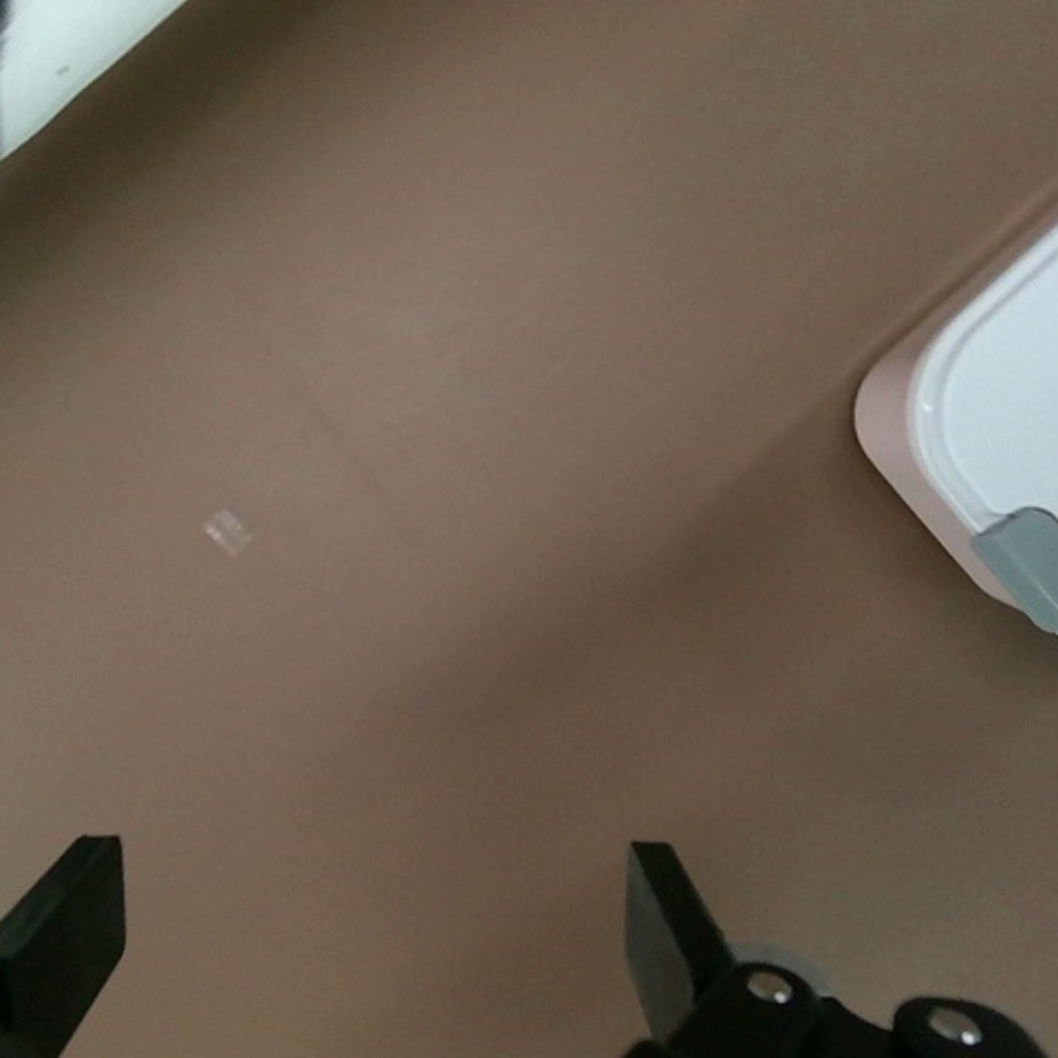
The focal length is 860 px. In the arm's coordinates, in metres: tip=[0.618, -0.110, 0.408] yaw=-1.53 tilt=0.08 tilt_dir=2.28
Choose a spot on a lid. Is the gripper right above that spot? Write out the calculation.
Lid: at (1021, 395)
Going straight down, the gripper lands at: (455, 547)
Gap right in the image ≈ 0.275 m
Gap up in the image ≈ 0.092 m
Image right, in the arm's axes = (cos(yaw), sin(yaw)) = (cos(-1.53), sin(-1.53)) = (0.041, -0.999)
Image up, in the arm's axes = (-sin(yaw), cos(yaw)) = (0.999, 0.041)
Move = gap right × image right + gap up × image up = 0.275 × (0.041, -0.999) + 0.092 × (0.999, 0.041) = (0.103, -0.271) m
Target = tip + move = (0.618, -0.110) + (0.103, -0.271) = (0.721, -0.381) m
Length of the move = √(0.103² + (-0.271)²) = 0.290 m
Lined up (within 0.02 m)? 0.290 ≥ 0.02, so no
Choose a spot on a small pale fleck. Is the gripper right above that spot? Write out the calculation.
Small pale fleck: at (228, 530)
Going straight down, the gripper lands at: (455, 547)
Gap right in the image ≈ -0.154 m
Gap up in the image ≈ 0.013 m
Image right, in the arm's axes = (cos(yaw), sin(yaw)) = (cos(-1.53), sin(-1.53)) = (0.041, -0.999)
Image up, in the arm's axes = (-sin(yaw), cos(yaw)) = (0.999, 0.041)
Move = gap right × image right + gap up × image up = -0.154 × (0.041, -0.999) + 0.013 × (0.999, 0.041) = (0.007, 0.154) m
Target = tip + move = (0.618, -0.110) + (0.007, 0.154) = (0.625, 0.044) m
Length of the move = √(0.007² + 0.154²) = 0.154 m
Lined up (within 0.02 m)? 0.154 ≥ 0.02, so no
